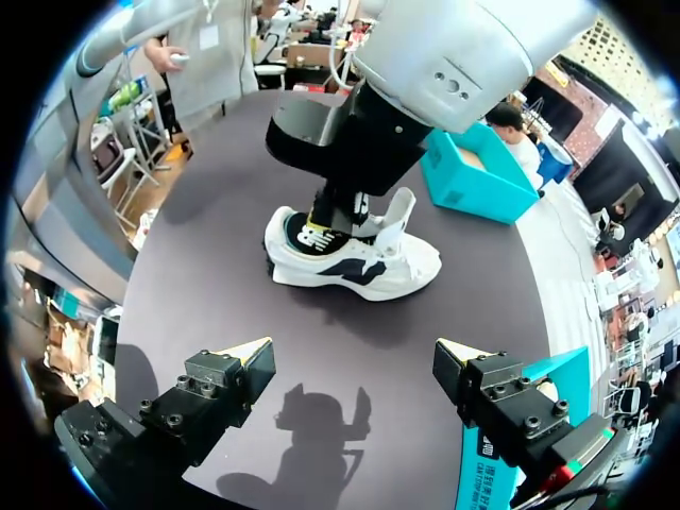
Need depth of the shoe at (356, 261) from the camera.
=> approx. 0.303 m
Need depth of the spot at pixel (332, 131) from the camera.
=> approx. 0.142 m
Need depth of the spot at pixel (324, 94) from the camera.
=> approx. 0.728 m
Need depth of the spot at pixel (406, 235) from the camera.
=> approx. 0.357 m
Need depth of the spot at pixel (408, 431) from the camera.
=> approx. 0.271 m
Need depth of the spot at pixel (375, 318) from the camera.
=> approx. 0.353 m
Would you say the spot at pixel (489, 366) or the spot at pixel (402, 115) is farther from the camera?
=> the spot at pixel (402, 115)
